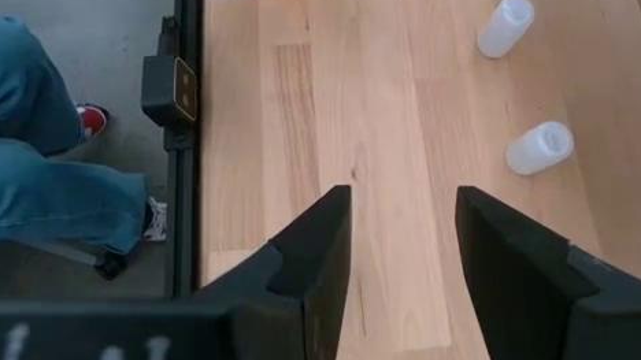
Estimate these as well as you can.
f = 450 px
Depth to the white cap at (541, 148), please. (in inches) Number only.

13.6

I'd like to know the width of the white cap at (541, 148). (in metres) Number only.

0.032

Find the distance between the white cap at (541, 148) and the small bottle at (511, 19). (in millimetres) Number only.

112

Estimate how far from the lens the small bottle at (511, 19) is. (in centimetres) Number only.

37.4

